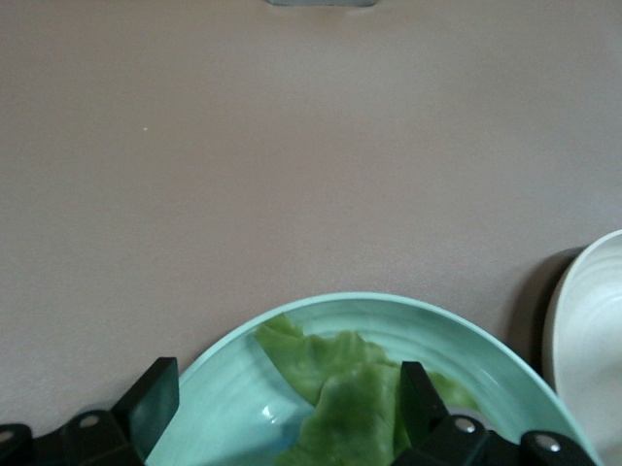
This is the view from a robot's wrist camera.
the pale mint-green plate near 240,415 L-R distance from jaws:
Left 0.8 in.
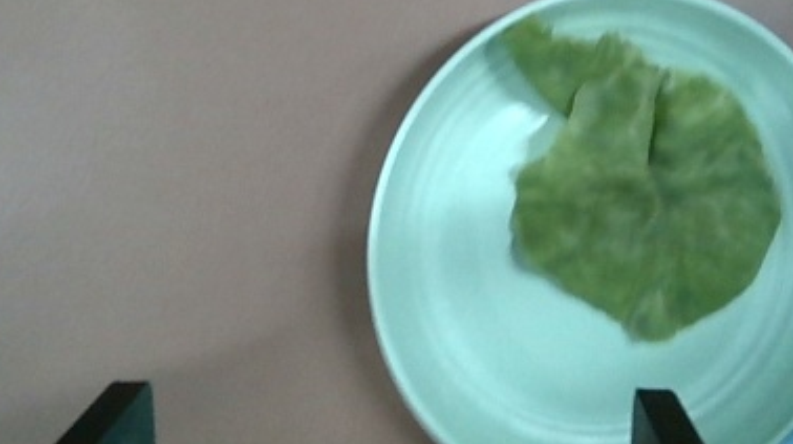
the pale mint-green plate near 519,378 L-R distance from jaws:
Right 1.5 in.
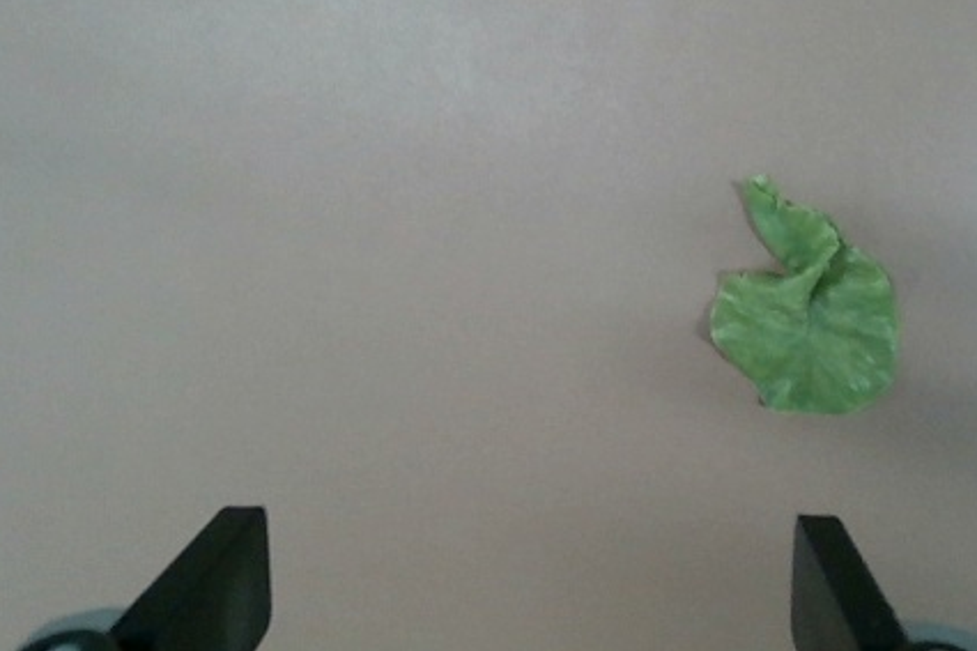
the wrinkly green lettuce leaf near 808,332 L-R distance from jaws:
Right 5.5 in.
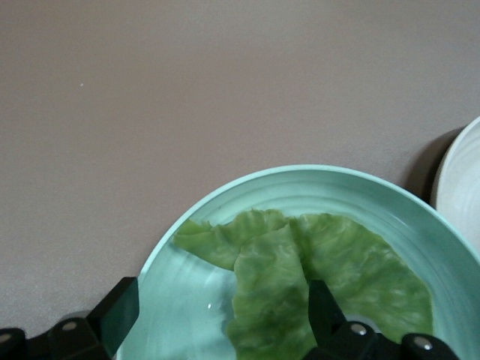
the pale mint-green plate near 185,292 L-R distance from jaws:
Left 0.9 in.
